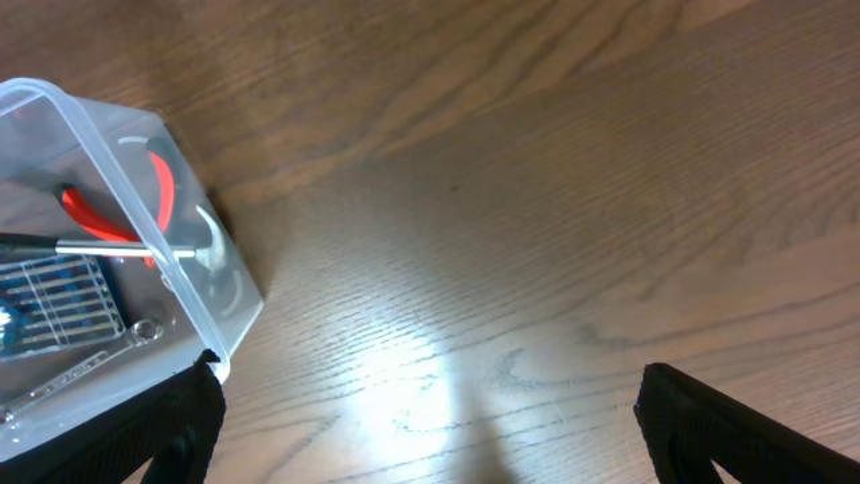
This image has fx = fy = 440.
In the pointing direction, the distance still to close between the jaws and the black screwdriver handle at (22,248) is 0.180 metres.
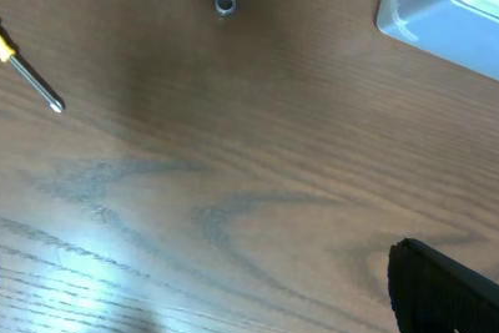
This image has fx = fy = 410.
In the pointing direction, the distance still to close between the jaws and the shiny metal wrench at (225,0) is 0.233 metres.
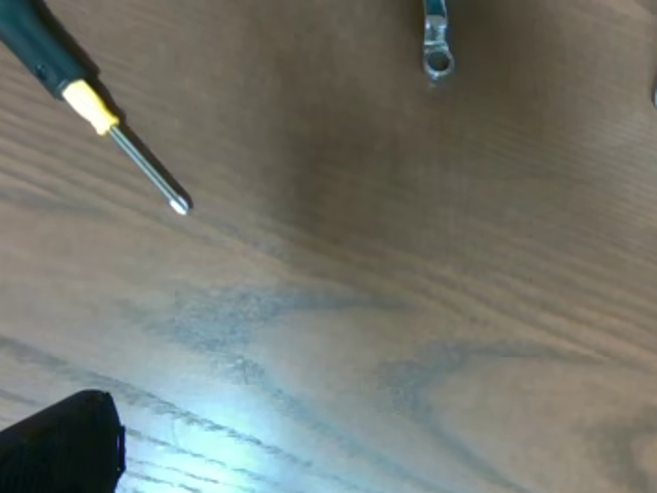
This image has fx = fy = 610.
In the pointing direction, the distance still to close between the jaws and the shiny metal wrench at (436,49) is 0.233 metres.
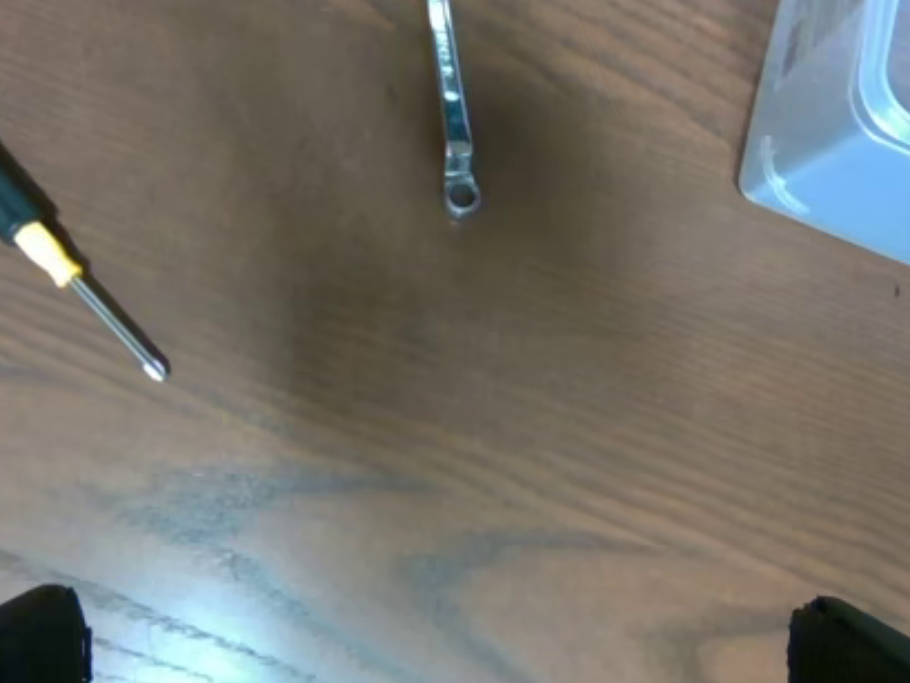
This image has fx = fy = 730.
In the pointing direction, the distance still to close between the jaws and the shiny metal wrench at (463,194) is 0.235 metres.
